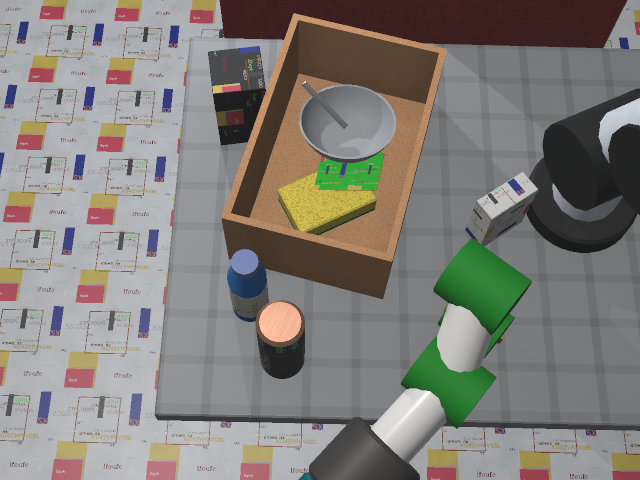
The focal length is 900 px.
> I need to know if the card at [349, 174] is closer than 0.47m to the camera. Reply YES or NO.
NO
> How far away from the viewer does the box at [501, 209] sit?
Around 1.07m
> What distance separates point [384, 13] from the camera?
Around 1.77m
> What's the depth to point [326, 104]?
Around 1.13m
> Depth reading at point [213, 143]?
Around 1.20m
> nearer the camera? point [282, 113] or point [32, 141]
Point [282, 113]
